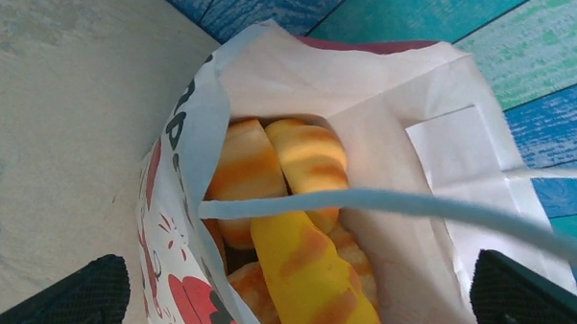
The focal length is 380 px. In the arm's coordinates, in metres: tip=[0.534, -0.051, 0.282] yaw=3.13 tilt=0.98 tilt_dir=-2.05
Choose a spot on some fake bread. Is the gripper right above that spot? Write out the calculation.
Fake bread: pixel (248, 282)
Going straight down, the gripper lands at: (209, 277)
Offset right in the picture ≈ 0.046 m
Offset up in the picture ≈ -0.001 m
Picture right, in the arm's axes = (cos(yaw), sin(yaw)) = (cos(3.13), sin(3.13)) = (-1.000, 0.012)
Picture up, in the arm's axes = (-sin(yaw), cos(yaw)) = (-0.012, -1.000)
Move = offset right × picture right + offset up × picture up = 0.046 × (-1.000, 0.012) + (-0.001) × (-0.012, -1.000) = (-0.046, 0.002) m
Target = tip + move = (0.534, -0.051) + (-0.046, 0.002) = (0.488, -0.049) m
Distance to move = √((-0.046)² + 0.002²) = 0.046 m
Lined up (within 0.02 m)? 0.046 ≥ 0.02, so no
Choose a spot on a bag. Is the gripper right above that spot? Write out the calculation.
Bag: pixel (416, 118)
Going straight down, the gripper lands at: (209, 277)
Offset right in the picture ≈ 0.106 m
Offset up in the picture ≈ 0.085 m
Picture right, in the arm's axes = (cos(yaw), sin(yaw)) = (cos(3.13), sin(3.13)) = (-1.000, 0.012)
Picture up, in the arm's axes = (-sin(yaw), cos(yaw)) = (-0.012, -1.000)
Move = offset right × picture right + offset up × picture up = 0.106 × (-1.000, 0.012) + 0.085 × (-0.012, -1.000) = (-0.107, -0.084) m
Target = tip + move = (0.534, -0.051) + (-0.107, -0.084) = (0.427, -0.135) m
Distance to move = √((-0.107)² + (-0.084)²) = 0.136 m
Lined up (within 0.02 m)? 0.136 ≥ 0.02, so no
